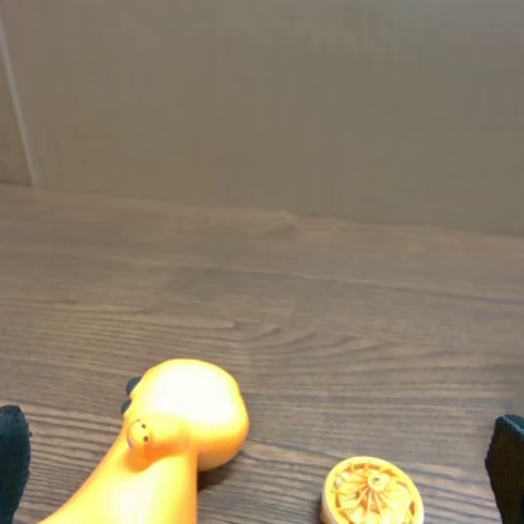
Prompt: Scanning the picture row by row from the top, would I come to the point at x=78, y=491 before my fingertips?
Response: No.

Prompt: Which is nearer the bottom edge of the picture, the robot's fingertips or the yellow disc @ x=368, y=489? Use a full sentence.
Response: The yellow disc @ x=368, y=489 is closer to the bottom edge than the robot's fingertips.

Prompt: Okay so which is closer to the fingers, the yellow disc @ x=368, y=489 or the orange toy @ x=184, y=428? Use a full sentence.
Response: In the comparison of the yellow disc @ x=368, y=489 and the orange toy @ x=184, y=428, the gripper's nearest is the orange toy.

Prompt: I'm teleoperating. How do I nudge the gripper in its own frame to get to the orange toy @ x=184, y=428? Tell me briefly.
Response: You'd move 38 mm left, 102 mm down and 101 mm forward.

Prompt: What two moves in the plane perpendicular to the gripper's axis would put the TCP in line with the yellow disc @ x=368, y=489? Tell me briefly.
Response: The gripper should go 56 mm right and 144 mm down.

